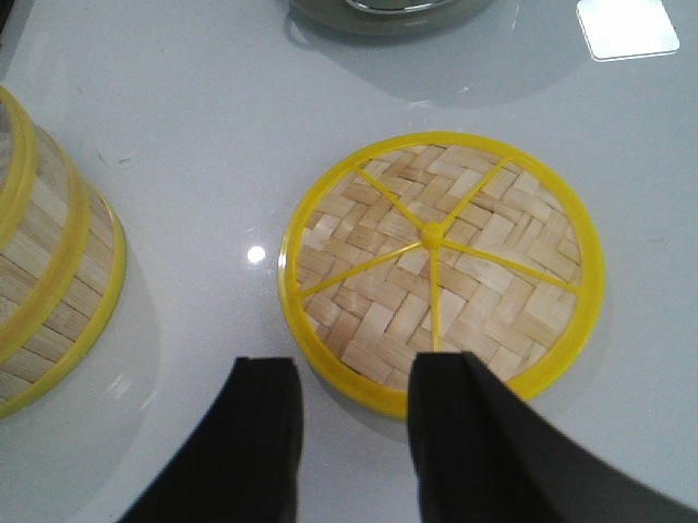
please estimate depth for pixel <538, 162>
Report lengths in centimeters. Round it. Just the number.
40
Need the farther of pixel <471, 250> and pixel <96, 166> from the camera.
pixel <96, 166>
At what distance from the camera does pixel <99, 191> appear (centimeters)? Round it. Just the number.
45
